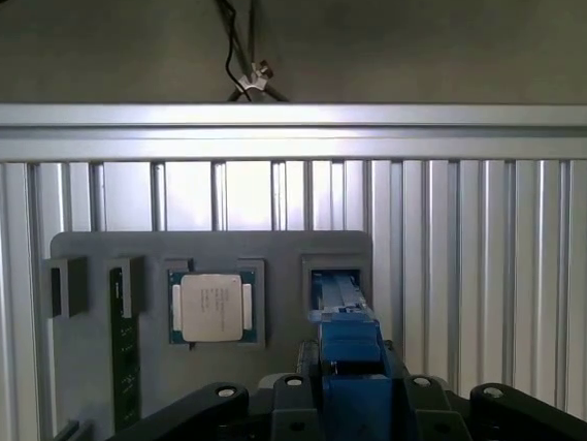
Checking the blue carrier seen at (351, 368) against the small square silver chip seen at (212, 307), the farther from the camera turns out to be the small square silver chip.
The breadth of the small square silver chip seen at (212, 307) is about 3.7 centimetres.
